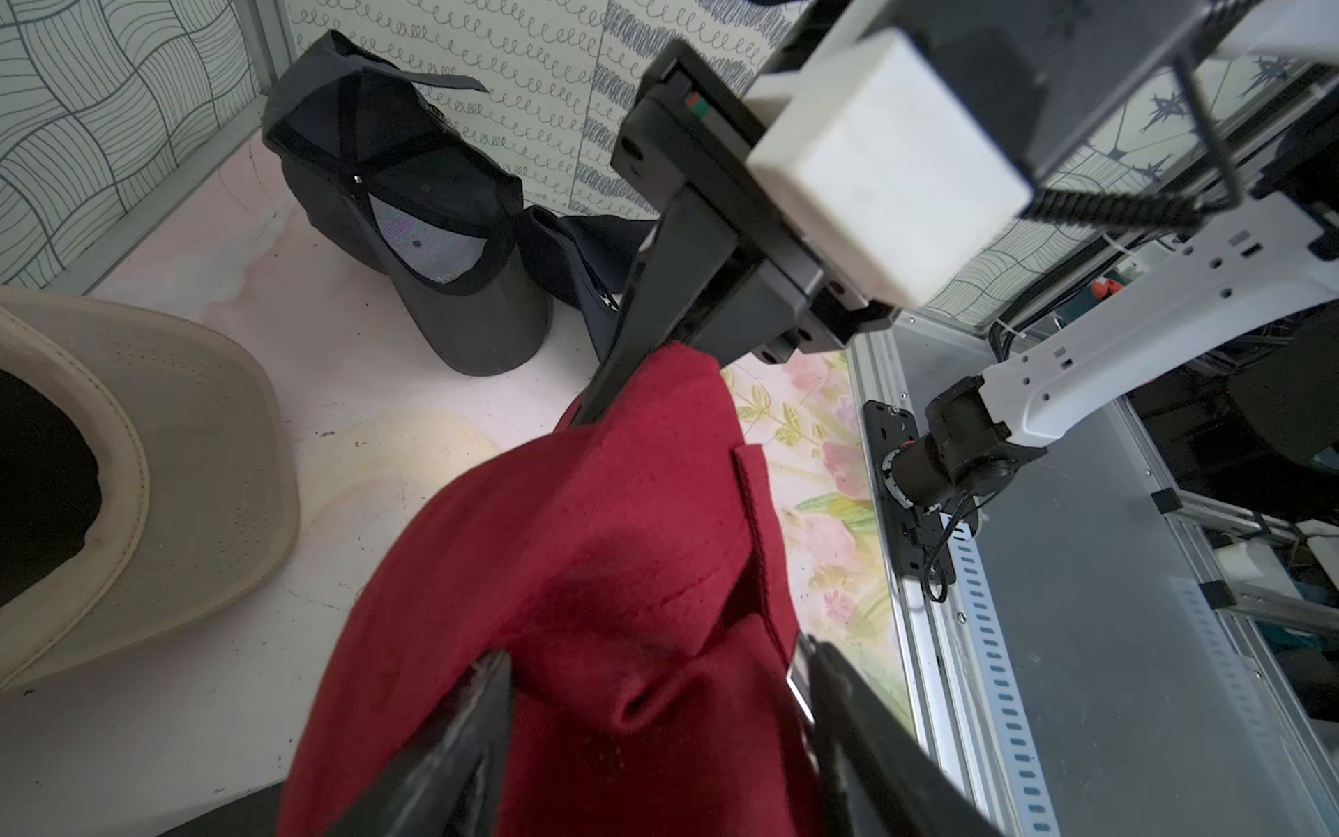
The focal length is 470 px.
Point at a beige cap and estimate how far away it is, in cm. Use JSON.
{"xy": [164, 396], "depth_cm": 28.5}
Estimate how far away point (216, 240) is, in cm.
40.6
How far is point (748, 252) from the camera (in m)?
0.136
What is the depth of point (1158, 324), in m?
0.312
